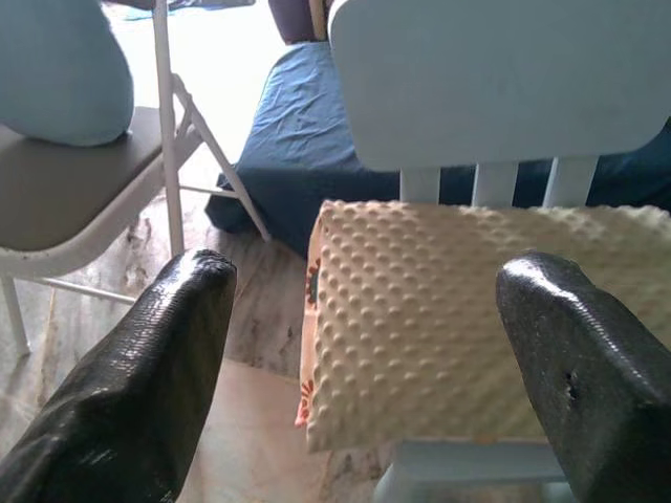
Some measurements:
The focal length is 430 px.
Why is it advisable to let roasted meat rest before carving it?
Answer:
Resting allows the meat to retain more of its juices when it is carved.
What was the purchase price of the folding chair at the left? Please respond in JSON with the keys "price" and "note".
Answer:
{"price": null, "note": "The purchase price cannot be determined from the photo."}
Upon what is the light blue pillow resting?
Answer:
On the folding chair's seat
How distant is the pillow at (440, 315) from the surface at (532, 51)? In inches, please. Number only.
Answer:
10.9
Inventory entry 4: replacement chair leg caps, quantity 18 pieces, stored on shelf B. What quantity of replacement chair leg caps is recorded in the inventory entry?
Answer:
The entry records a quantity of 18 pieces.
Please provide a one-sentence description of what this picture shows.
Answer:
Two dark gripper fingers extend toward a light-colored plastic chair with a bumpy beige cushion, while a folding chair and an item covered in dark blue fabric stand nearby on a stone-like floor.
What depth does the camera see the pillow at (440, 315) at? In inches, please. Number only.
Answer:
16.6
